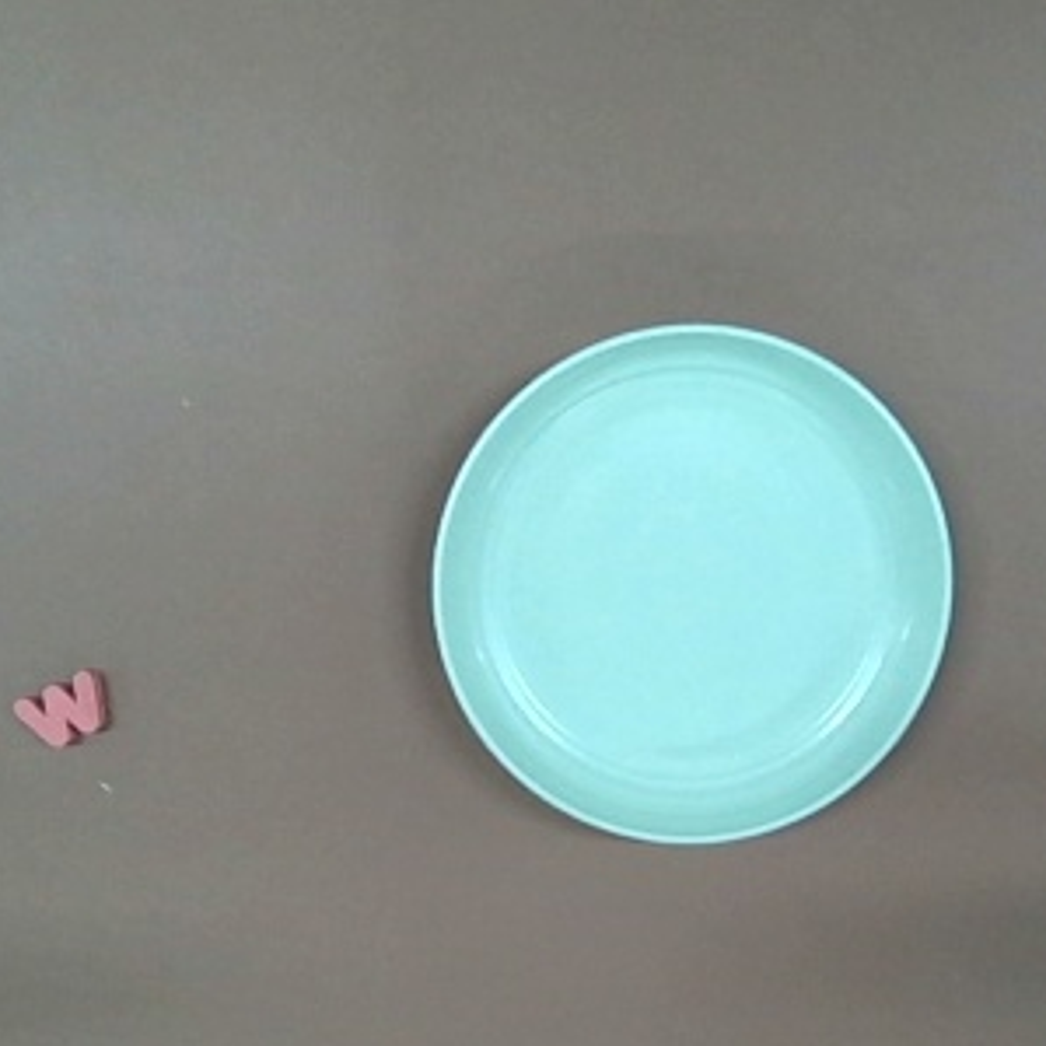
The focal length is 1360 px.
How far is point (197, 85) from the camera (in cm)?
50.2
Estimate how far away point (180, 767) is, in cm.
55.6
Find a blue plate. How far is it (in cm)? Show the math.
Pixel: (690, 568)
Edges: (435, 584), (949, 584)
Apparent size = 949 − 435 = 514 px
Physical size ≈ 19.8 cm
Distance = focal length × physical size / apparent size = 1360 × 19.8 / 514 = 52.4 cm
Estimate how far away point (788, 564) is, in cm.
53.5
